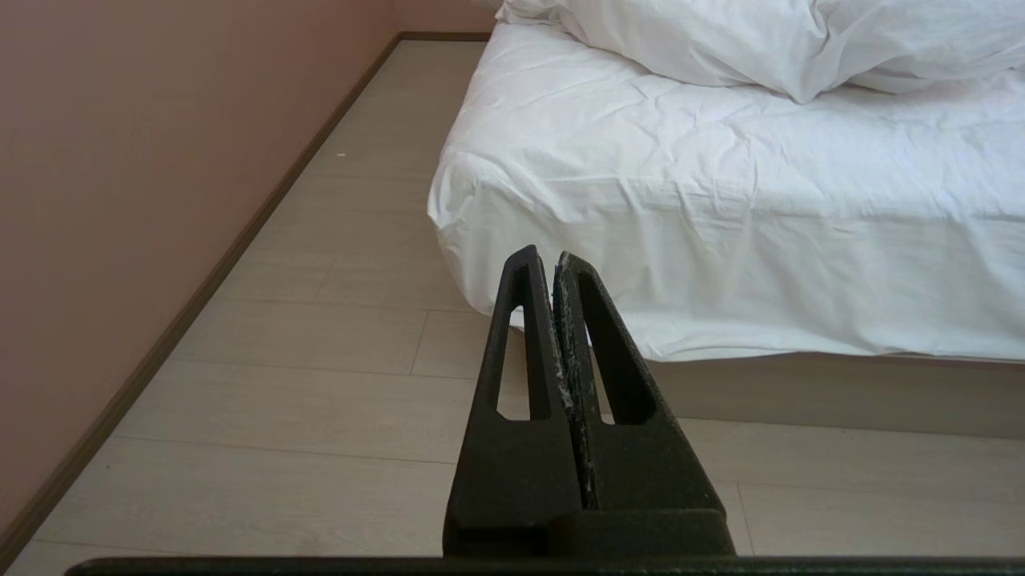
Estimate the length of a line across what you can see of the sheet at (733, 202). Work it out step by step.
True size ≈ 39.7 cm
Edges: (719, 357), (745, 86)
Size in pixels = √((745 - 719)² + (357 - 86)²) = 272 px
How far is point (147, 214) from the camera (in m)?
1.083
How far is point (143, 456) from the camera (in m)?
0.977
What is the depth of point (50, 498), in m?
0.900
